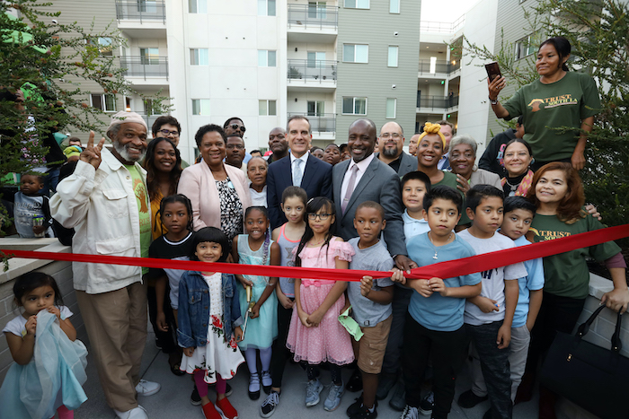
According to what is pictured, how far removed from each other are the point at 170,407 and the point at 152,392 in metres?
0.31

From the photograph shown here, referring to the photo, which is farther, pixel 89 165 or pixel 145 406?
pixel 145 406

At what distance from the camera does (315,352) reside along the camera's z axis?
2.83 meters

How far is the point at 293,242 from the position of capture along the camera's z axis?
10.3ft

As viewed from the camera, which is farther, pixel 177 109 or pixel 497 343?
pixel 177 109

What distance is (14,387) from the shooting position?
225 centimetres

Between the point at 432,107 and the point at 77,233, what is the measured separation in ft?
83.1

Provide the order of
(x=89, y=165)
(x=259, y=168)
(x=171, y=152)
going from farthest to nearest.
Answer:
(x=259, y=168) → (x=171, y=152) → (x=89, y=165)

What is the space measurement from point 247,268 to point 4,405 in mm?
1910

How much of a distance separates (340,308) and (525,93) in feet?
10.4

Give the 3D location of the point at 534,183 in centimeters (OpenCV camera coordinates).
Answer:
(197, -23, 281)

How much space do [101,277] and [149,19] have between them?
20.0m

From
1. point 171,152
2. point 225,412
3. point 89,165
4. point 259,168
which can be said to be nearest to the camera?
point 89,165

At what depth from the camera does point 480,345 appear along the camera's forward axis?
263 cm

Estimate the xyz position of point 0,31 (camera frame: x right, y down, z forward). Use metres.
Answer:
(-1.93, -1.10, 1.93)

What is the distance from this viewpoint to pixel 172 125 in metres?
4.32

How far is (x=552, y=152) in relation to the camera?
341 cm

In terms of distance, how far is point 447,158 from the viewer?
5.07 metres

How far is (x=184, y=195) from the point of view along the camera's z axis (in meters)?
3.26

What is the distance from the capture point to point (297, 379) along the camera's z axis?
3.33 metres

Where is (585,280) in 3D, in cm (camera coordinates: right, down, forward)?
(229, 60, 265)

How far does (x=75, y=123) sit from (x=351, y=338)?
3.09 metres

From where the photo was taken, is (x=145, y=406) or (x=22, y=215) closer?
(x=145, y=406)
